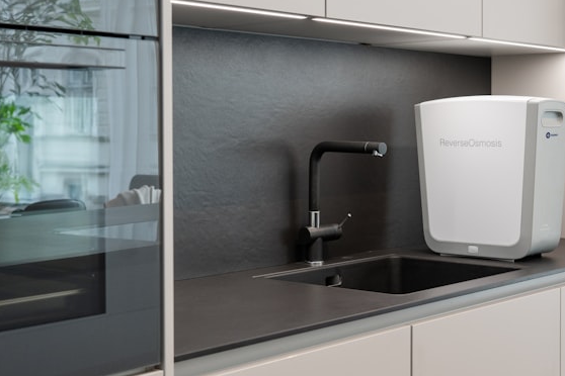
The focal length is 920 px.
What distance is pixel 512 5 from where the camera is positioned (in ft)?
8.13

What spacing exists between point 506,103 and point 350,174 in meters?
0.49

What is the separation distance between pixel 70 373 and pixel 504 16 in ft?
5.48

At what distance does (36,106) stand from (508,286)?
4.23 ft

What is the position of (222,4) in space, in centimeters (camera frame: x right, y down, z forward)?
(-11, -35, 177)

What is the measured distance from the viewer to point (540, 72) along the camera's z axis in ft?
9.70

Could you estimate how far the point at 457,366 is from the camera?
1.91 m

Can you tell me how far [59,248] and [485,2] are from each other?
153cm

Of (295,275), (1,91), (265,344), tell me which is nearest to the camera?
(1,91)

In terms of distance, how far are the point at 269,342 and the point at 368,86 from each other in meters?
1.24

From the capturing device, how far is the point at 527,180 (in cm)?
235

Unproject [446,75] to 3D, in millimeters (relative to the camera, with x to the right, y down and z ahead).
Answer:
(523, -361, 2902)

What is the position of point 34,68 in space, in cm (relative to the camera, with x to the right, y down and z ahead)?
(-31, -15, 118)

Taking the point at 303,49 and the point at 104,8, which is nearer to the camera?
the point at 104,8

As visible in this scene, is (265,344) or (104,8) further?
(265,344)

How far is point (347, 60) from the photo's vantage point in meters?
2.55

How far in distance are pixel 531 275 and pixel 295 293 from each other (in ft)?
2.03

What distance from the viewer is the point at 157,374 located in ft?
4.32

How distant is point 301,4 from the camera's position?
1913 mm

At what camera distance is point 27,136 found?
117 centimetres

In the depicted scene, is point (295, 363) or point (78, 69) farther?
point (295, 363)

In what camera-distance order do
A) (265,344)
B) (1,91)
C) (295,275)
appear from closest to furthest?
(1,91)
(265,344)
(295,275)

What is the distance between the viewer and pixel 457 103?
2.43m
